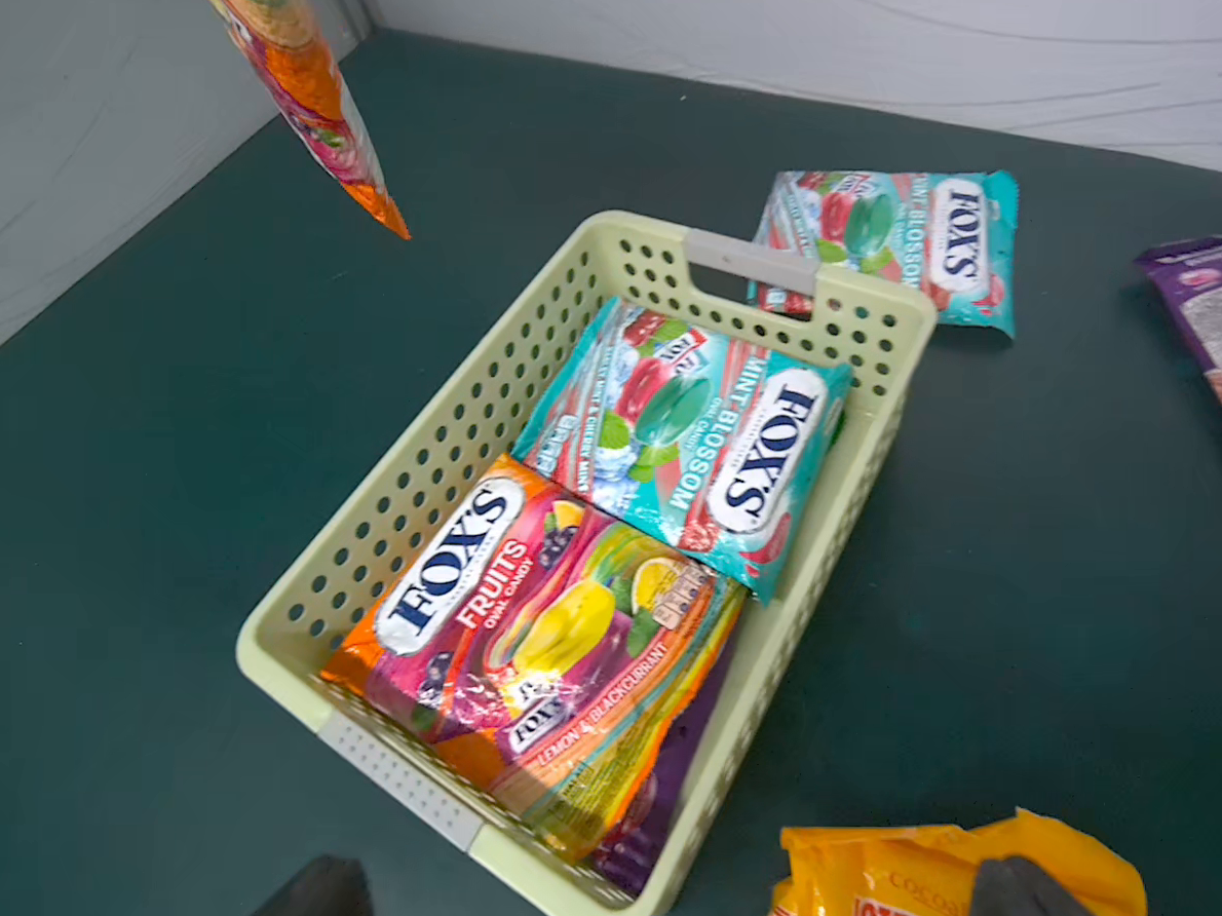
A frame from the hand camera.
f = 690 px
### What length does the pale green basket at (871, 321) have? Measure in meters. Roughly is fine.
0.31 meters

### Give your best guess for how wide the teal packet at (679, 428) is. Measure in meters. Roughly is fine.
0.16 meters

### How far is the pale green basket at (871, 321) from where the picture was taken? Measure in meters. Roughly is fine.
0.36 meters

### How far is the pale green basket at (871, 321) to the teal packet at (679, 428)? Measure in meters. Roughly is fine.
0.11 meters

